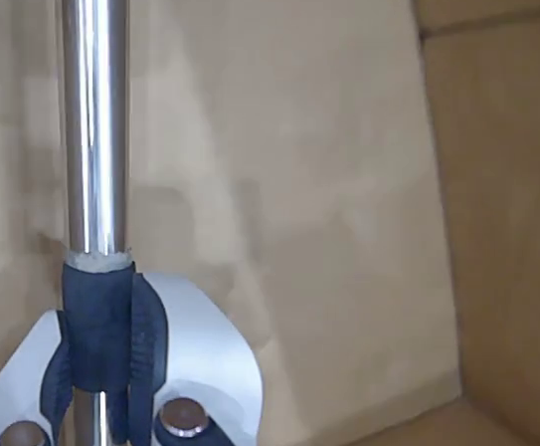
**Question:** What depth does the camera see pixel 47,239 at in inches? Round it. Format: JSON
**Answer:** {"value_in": 6}

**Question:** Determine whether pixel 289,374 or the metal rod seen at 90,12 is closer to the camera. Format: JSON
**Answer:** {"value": "metal rod seen at 90,12"}

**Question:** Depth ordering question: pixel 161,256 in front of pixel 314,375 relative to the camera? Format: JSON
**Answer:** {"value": true}

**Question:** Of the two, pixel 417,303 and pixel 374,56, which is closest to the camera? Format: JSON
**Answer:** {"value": "pixel 374,56"}

